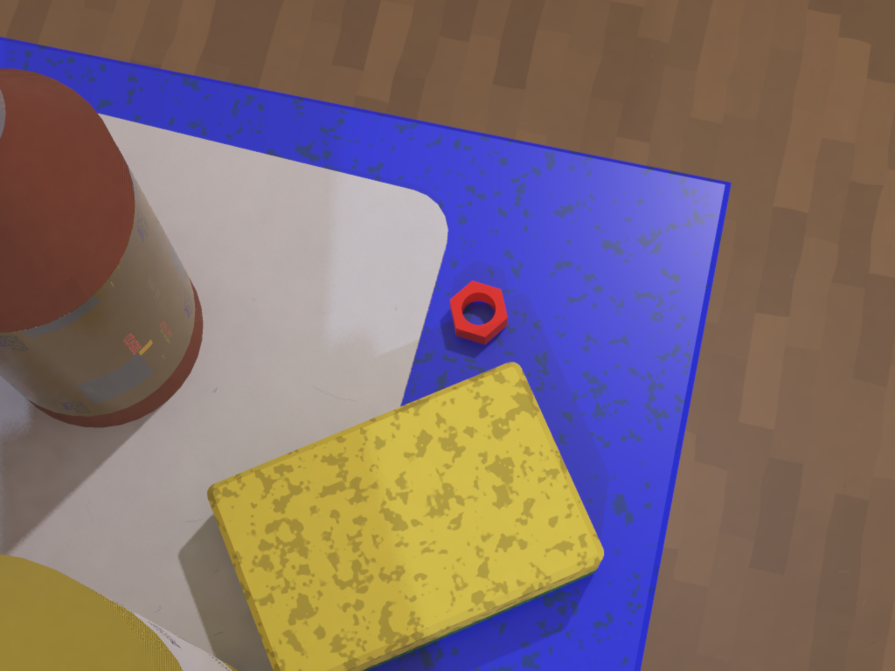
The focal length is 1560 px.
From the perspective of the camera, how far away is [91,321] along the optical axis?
389mm

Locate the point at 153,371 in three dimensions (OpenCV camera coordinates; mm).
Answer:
(-84, 10, 447)

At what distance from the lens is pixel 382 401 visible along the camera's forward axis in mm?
473

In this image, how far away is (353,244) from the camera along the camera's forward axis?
488 millimetres

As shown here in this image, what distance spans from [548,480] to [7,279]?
0.534 feet

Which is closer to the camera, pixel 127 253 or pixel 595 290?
pixel 127 253

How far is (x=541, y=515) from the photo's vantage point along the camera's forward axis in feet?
1.430

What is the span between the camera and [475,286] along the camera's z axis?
476 mm

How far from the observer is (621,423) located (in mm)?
472

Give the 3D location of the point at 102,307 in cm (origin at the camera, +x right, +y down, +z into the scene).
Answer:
(-8.6, -0.7, 38.8)

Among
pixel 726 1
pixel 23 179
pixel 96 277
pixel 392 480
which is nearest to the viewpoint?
pixel 23 179

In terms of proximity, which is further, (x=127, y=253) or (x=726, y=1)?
(x=726, y=1)

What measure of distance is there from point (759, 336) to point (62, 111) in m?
0.944

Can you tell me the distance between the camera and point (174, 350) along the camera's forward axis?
0.452 metres

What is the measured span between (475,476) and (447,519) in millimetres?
14

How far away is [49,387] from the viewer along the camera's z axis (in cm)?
42.6

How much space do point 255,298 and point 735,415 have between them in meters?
0.795

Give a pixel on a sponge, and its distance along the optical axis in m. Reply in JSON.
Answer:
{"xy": [405, 527], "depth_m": 0.436}
